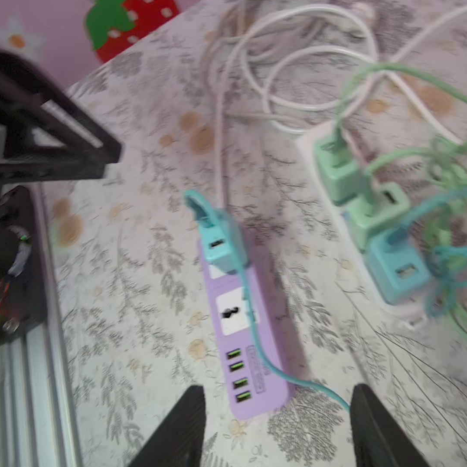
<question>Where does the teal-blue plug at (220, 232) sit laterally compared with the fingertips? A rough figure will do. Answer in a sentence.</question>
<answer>For the fingers to line up with the teal-blue plug at (220, 232), the hand should shift 2 inches left.</answer>
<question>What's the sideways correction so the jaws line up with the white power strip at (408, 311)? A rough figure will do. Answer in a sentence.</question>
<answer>Centering the tool tip on the white power strip at (408, 311) calls for a sideways translation of 4 inches right.</answer>
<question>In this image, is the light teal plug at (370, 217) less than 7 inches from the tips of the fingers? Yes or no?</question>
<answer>Yes</answer>
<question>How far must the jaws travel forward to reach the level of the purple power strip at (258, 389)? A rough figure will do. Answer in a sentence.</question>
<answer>The remaining forward travel before the fingers are even with the purple power strip at (258, 389) is 4 inches.</answer>
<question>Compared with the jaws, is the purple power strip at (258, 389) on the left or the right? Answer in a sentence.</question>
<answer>With the gripper as reference, the purple power strip at (258, 389) sits to the left.</answer>
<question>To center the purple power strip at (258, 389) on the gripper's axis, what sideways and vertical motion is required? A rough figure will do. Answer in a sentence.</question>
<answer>Aligning the claw with the purple power strip at (258, 389) in the gripper frame takes 1 inch left and 5 inches down.</answer>
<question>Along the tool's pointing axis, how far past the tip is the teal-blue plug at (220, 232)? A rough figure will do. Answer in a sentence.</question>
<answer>Along the gripper's pointing direction, the teal-blue plug at (220, 232) lies ahead of the fingertips by 6 inches.</answer>
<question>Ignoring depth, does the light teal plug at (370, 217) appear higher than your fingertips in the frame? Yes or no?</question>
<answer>Yes.</answer>
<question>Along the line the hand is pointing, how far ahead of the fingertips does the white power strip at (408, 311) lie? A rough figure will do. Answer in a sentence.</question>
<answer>The forward distance from the fingertips along the gripper's pointing direction to the white power strip at (408, 311) is 5 inches.</answer>
